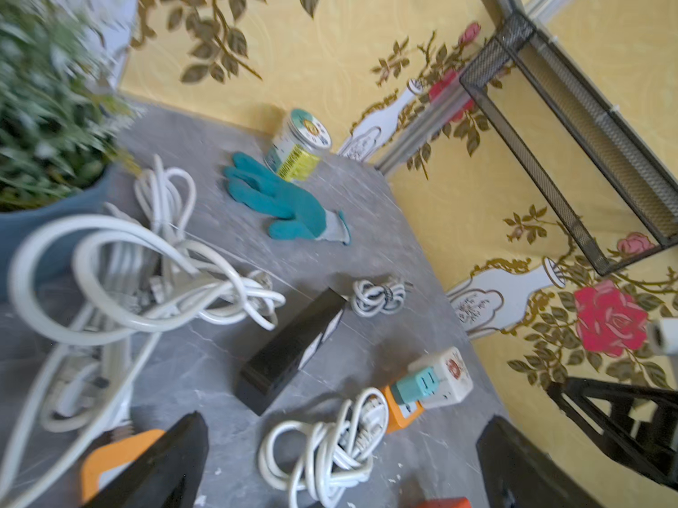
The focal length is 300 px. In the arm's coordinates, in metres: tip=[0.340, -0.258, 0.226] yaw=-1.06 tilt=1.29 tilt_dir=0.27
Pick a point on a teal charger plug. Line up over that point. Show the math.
Teal charger plug: pixel (417, 384)
Where the gripper would land: (154, 501)
Error right in the image ≈ 0.234 m
Error up in the image ≈ 0.112 m
Image right, in the arm's axes = (cos(yaw), sin(yaw)) = (cos(-1.06), sin(-1.06)) = (0.489, -0.872)
Image up, in the arm's axes = (-sin(yaw), cos(yaw)) = (0.872, 0.489)
Move = error right × image right + error up × image up = 0.234 × (0.489, -0.872) + 0.112 × (0.872, 0.489) = (0.212, -0.149) m
Goal = tip + move = (0.340, -0.258) + (0.212, -0.149) = (0.552, -0.407) m
Distance to move = √(0.212² + (-0.149)²) = 0.259 m
Lined up already (within 0.02 m)? 0.259 ≥ 0.02, so no
